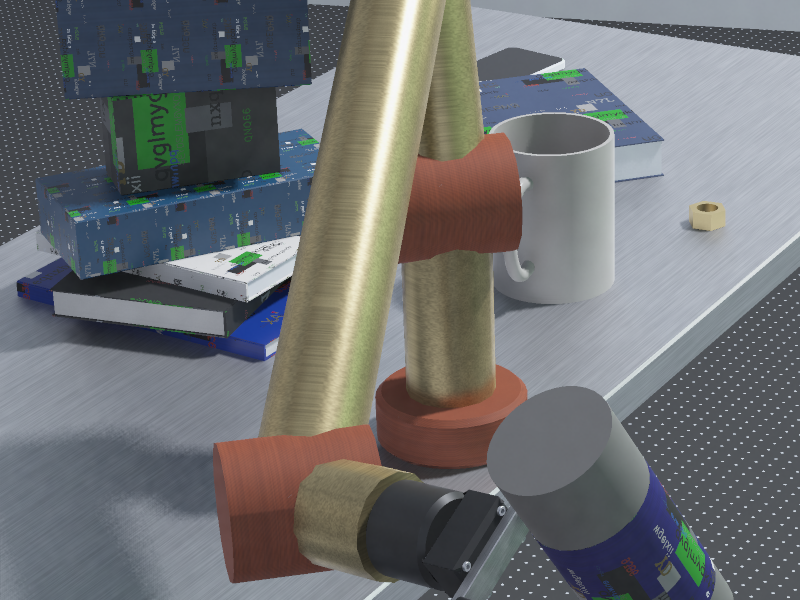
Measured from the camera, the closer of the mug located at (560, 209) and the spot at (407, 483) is the spot at (407, 483).
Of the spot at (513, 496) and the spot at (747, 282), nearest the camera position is the spot at (513, 496).
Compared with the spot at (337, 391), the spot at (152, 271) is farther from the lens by 0.47 m.
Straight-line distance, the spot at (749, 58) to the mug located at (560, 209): 0.58 m.
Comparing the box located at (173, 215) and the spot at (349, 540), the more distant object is the box located at (173, 215).
